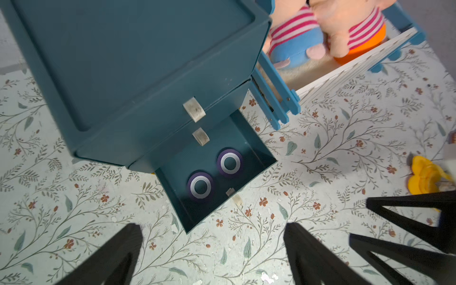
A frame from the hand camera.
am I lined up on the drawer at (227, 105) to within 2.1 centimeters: nope
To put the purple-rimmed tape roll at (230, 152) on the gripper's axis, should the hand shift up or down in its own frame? down
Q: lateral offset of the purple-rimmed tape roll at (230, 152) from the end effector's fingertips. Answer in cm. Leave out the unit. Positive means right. 2.7
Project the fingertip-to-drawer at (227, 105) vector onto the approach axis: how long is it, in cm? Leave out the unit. 16.4
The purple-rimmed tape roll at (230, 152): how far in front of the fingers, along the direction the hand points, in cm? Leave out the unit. 21.9
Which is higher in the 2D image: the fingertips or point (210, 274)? the fingertips
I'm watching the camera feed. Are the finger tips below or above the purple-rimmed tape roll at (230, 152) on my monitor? below
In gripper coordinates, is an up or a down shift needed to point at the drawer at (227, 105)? up
